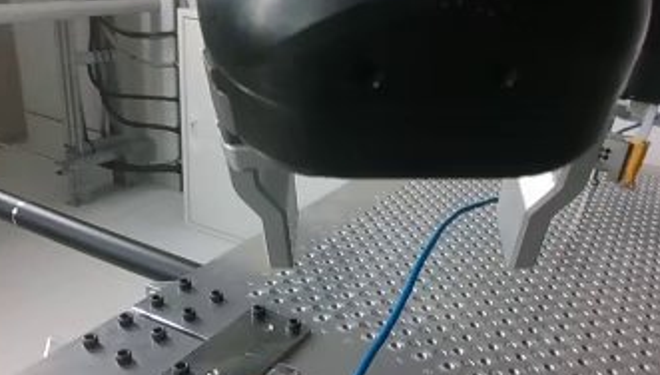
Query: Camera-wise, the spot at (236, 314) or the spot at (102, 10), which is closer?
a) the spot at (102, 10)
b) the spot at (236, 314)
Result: b) the spot at (236, 314)
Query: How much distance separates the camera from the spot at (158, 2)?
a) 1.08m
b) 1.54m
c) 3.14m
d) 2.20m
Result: d) 2.20m
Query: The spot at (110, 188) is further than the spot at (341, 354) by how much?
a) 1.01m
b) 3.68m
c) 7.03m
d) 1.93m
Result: d) 1.93m
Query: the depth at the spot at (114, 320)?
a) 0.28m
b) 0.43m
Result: b) 0.43m
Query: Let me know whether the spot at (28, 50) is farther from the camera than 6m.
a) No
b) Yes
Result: a) No
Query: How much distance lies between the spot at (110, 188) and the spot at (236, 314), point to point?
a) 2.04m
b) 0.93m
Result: a) 2.04m
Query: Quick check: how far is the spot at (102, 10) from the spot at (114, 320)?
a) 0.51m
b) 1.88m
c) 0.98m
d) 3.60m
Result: b) 1.88m
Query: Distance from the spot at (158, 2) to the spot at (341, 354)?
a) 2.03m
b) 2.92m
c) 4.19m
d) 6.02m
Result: a) 2.03m
